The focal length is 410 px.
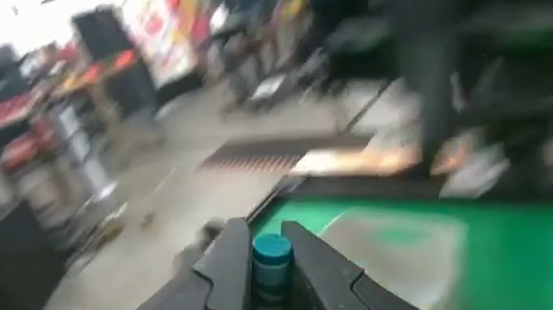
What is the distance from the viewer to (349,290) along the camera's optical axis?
2.72 inches

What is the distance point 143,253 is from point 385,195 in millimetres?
2140

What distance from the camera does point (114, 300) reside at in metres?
2.09

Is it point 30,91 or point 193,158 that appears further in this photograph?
point 193,158

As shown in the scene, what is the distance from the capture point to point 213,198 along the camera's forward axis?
290.4cm

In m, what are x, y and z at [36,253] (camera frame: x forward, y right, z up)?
(2.300, -1.433, -0.588)

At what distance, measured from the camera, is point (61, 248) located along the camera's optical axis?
8.445 ft

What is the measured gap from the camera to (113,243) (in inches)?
106.70

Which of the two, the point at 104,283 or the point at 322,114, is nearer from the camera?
the point at 104,283

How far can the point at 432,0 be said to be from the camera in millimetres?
169

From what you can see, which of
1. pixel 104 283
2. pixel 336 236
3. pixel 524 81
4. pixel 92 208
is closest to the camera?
pixel 524 81

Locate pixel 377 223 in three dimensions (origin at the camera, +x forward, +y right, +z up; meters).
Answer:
(0.483, 0.112, -0.078)

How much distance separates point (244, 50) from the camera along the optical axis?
455.5 cm

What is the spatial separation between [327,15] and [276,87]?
4366 mm

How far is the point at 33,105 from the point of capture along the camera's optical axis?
10.030 feet

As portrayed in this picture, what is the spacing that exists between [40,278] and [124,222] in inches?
30.66

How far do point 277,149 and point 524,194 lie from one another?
280.6cm
